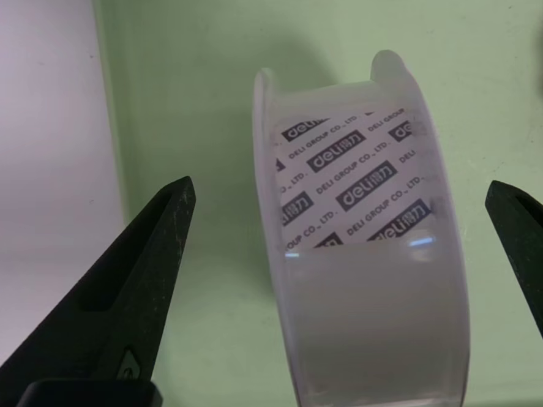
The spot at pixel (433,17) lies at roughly 16 cm from the camera.
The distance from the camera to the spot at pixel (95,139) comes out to 18 cm.
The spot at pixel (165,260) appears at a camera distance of 10 cm.
